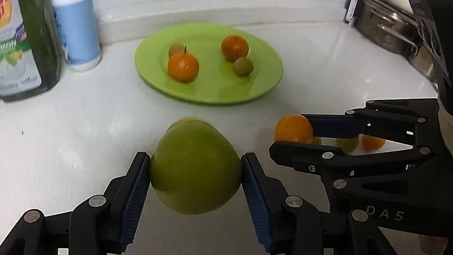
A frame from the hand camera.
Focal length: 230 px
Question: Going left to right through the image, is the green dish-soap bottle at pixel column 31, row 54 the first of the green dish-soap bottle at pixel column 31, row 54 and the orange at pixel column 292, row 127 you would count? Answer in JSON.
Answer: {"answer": "yes"}

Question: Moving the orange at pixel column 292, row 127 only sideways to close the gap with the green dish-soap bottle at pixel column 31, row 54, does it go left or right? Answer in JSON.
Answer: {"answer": "left"}

